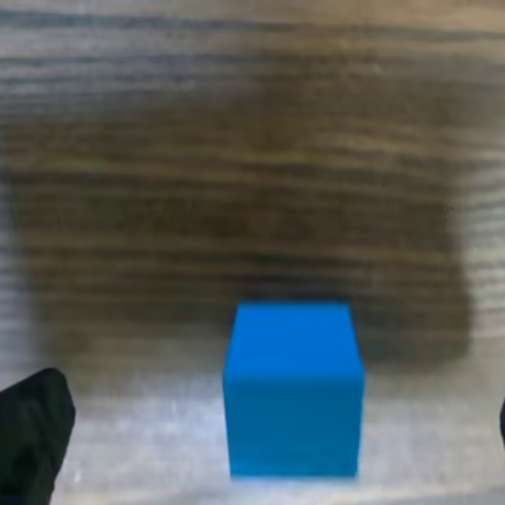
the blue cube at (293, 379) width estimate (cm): 2.5
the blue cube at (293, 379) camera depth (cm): 8.2
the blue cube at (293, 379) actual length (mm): 36
